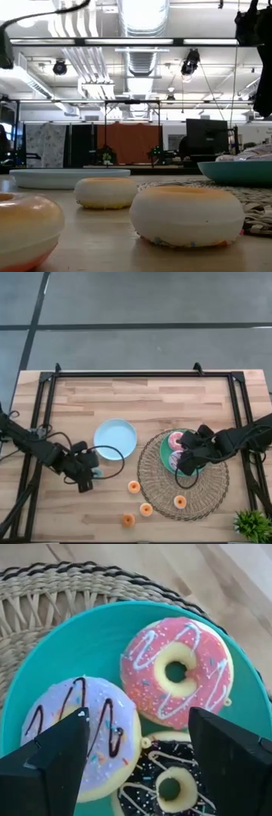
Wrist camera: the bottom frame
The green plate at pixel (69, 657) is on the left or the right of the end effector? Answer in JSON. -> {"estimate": "left"}
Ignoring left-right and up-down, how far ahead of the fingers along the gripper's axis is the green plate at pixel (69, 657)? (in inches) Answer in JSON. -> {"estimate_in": 3.3}
